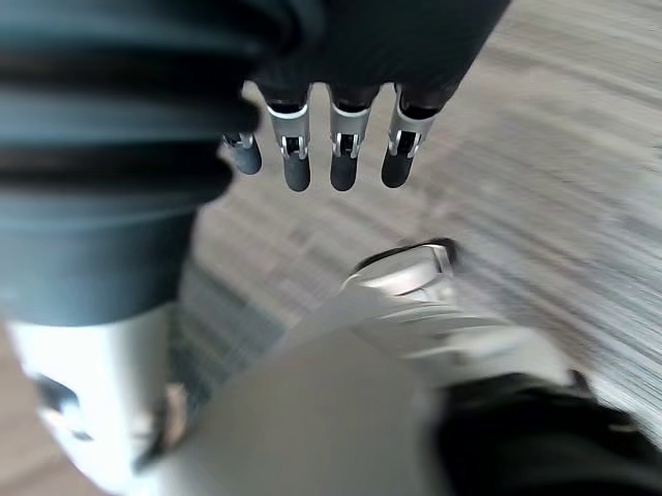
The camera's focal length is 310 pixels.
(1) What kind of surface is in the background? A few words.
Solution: A wood-look floor
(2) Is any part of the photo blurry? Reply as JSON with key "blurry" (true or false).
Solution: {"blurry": true}
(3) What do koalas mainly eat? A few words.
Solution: Eucalyptus leaves
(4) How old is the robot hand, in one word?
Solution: Unknown
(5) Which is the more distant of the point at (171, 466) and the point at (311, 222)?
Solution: the point at (311, 222)
